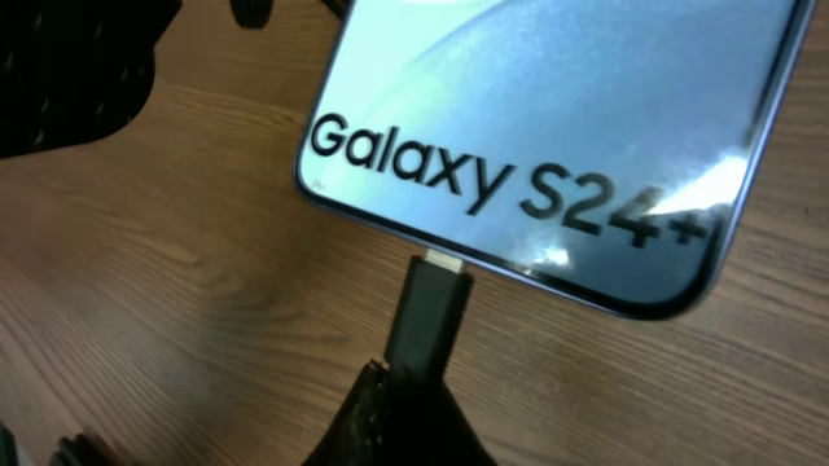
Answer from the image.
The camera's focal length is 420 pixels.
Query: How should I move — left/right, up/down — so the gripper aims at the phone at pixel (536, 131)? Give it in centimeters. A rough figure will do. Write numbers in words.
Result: Two centimetres right and six centimetres up.
